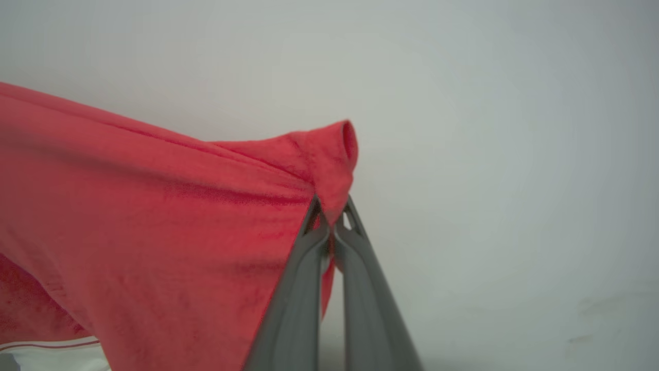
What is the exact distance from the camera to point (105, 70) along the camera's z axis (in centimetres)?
25.6

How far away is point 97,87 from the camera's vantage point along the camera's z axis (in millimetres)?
264

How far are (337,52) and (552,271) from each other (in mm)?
405

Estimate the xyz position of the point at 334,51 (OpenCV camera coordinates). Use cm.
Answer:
(0.6, -12.5, 23.8)

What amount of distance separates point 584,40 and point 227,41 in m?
0.333

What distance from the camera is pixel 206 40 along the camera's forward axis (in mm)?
241

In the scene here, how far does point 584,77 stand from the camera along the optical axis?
23.1 cm

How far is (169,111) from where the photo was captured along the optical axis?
27.0 cm

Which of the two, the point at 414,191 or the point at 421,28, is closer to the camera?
the point at 421,28

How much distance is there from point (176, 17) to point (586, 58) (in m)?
0.390

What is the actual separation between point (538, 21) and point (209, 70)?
0.311 metres

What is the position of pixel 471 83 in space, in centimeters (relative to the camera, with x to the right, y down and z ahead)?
(13.9, -9.6, 24.2)

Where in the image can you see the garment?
(155, 216)

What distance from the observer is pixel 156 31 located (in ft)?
0.787

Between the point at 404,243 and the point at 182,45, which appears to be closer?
the point at 182,45

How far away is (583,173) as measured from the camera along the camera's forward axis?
272 millimetres

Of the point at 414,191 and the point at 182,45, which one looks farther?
the point at 414,191

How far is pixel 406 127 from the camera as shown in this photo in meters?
0.265
